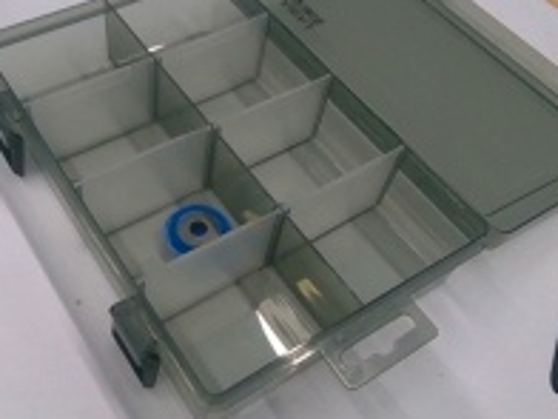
Q1. From where this photo was taken, how far away is the point at (86, 18)?
[A] 11 inches [B] 5 inches [C] 3 inches [D] 1 inch
A1. A

Q2. The point at (394, 357) is how far from the camera?
[A] 17 inches [B] 9 inches [C] 4 inches
A2. B

Q3. Can you estimate how far the point at (408, 260) is from the point at (86, 18)?
[A] 11 inches [B] 7 inches
A3. B

